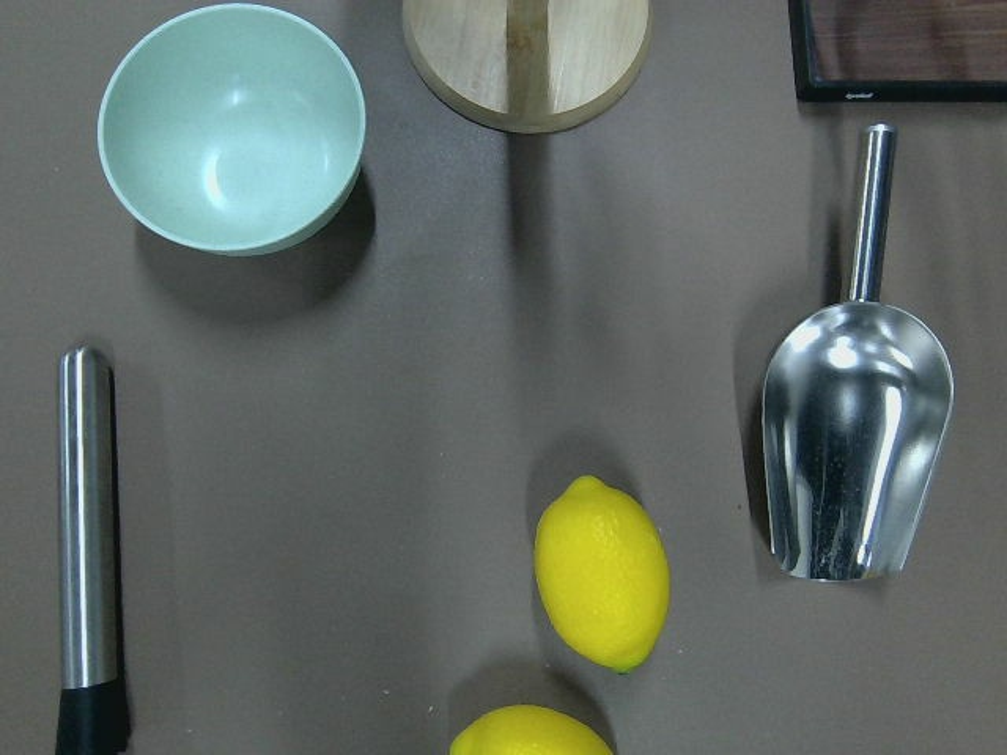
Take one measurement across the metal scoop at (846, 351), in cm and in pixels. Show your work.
Actual size ≈ 8.6 cm
Edge pixels: (789, 335), (952, 383)
Size in pixels = sqrt((952 - 789)^2 + (383 - 335)^2) = 170 px
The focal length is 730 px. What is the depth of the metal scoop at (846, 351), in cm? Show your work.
Depth = focal length * actual size / size in pixels = 730 * 8.6 / 170 = 36.9 cm
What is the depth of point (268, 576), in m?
0.385
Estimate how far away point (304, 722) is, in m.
0.374
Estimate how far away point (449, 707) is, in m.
0.377
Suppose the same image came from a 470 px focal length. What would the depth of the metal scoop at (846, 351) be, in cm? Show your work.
Depth = focal length * actual size / size in pixels = 470 * 8.6 / 170 = 23.8 cm
